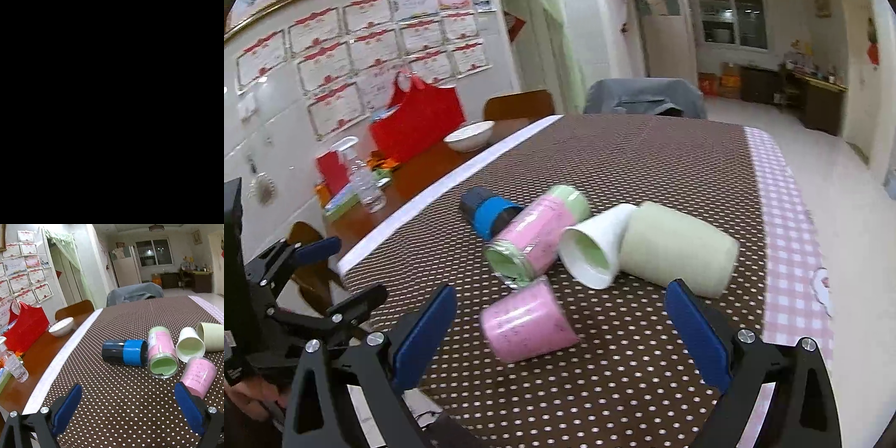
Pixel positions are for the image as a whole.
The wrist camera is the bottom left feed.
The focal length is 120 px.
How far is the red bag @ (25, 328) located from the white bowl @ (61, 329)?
about 35.8 cm
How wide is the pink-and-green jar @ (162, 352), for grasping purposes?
about 6.1 cm
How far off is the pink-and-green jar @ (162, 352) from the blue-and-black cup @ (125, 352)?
about 8.7 cm
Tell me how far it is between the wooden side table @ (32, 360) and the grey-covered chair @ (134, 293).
about 90.9 cm
